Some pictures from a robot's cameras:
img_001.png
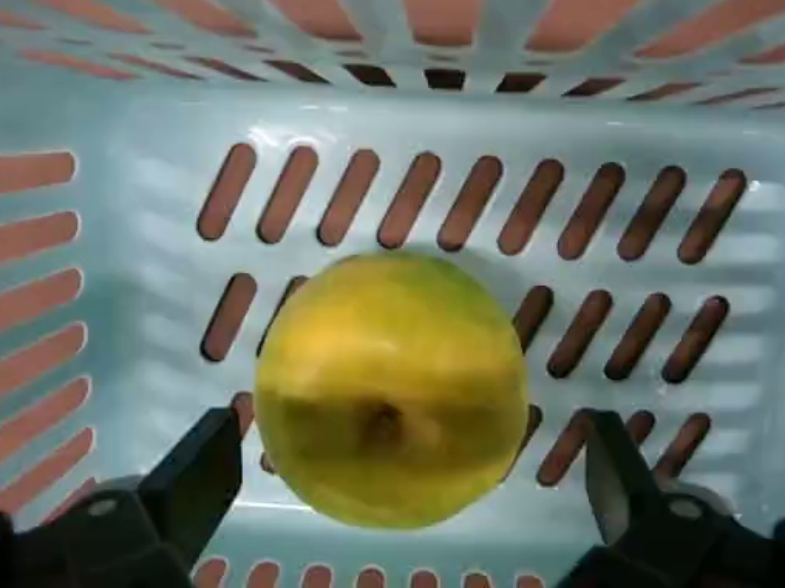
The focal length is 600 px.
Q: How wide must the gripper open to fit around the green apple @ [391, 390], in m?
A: about 0.077 m
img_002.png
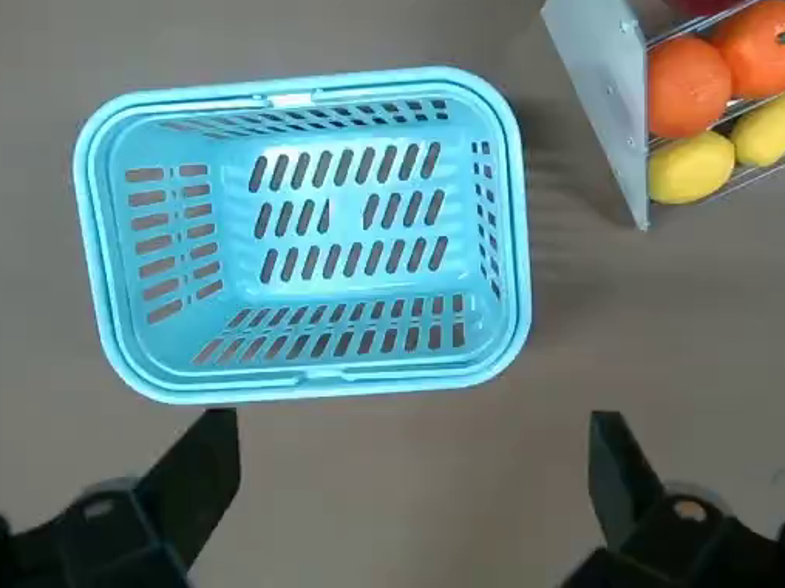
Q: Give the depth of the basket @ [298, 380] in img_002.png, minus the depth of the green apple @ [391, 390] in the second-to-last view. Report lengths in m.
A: 0.293 m
